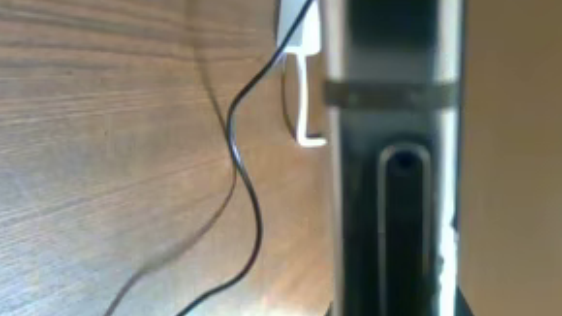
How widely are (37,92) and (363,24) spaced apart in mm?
279

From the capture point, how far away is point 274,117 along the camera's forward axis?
0.57 meters

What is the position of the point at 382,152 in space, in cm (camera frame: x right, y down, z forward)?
(0.9, -0.1, 5.6)

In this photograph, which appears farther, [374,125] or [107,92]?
[107,92]

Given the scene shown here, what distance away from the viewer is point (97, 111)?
0.35m

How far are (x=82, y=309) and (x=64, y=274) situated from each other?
0.089 ft

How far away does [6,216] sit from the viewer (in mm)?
305

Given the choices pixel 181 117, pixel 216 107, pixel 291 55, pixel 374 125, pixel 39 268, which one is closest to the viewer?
pixel 374 125

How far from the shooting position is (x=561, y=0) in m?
0.83

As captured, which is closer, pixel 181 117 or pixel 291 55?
pixel 181 117

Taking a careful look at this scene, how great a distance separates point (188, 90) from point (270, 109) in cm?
13.7

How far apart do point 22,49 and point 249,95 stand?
0.24 m

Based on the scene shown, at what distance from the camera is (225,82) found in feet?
1.55

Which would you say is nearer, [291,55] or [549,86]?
[291,55]

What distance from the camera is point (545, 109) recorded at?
85.0cm

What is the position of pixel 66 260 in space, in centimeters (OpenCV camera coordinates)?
(-10.3, 4.9, 34.7)

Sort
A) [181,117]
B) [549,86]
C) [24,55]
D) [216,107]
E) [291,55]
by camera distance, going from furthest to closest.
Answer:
[549,86] > [291,55] > [216,107] > [181,117] > [24,55]

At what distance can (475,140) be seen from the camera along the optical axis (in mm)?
896

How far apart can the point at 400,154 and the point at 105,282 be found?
34.8cm

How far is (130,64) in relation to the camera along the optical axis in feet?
1.20

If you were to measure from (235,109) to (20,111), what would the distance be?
0.689 ft

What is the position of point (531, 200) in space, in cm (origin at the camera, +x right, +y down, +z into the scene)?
(36.1, 6.4, 87.1)

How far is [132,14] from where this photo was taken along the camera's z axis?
359 millimetres
